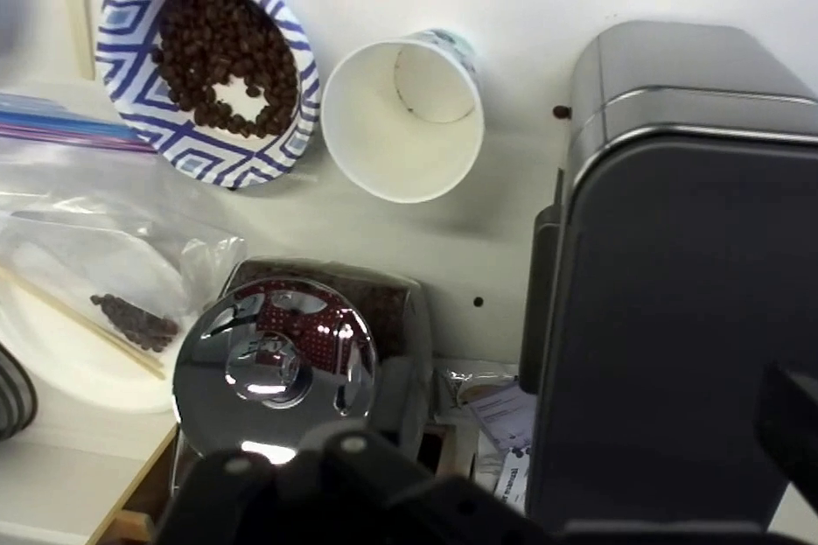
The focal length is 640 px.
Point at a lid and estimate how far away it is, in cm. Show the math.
Position in the image: (278, 352)
Endpoints: (175, 368), (376, 359)
Apparent size = √((376 - 175)² + (368 - 359)²) = 201 px
Actual size ≈ 12.4 cm
Distance from the camera = focal length × actual size / apparent size = 640 × 12.4 / 201 = 39.5 cm
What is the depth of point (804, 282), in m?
0.242
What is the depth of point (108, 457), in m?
0.711
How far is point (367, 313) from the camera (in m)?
0.431
